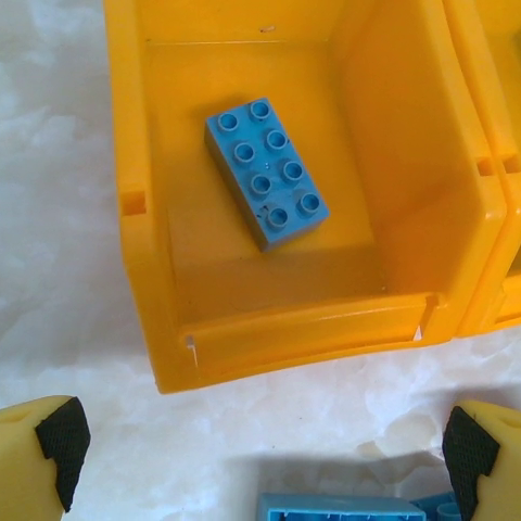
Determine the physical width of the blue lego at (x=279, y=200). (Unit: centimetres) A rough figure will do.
3
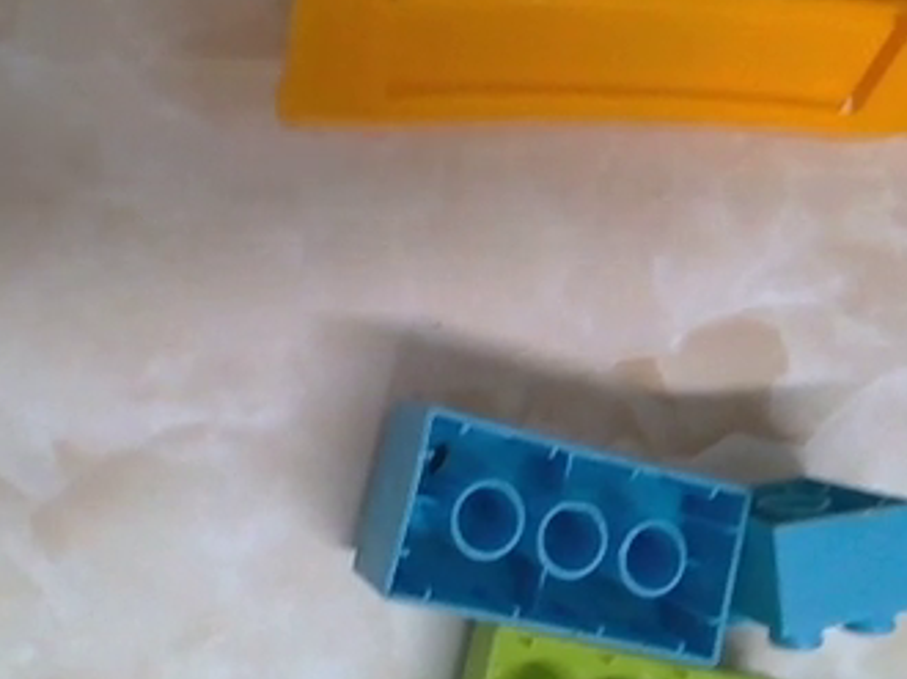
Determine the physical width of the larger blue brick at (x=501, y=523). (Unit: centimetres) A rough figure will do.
3
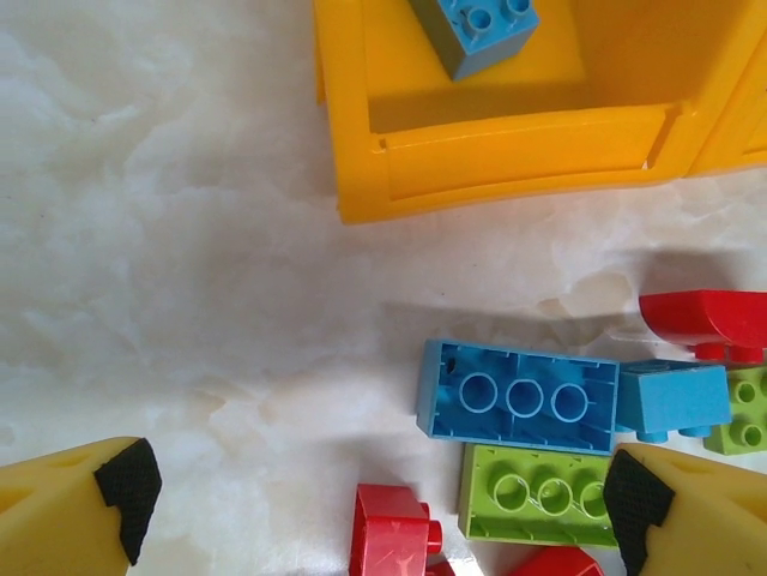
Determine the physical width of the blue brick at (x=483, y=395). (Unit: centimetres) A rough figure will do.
3
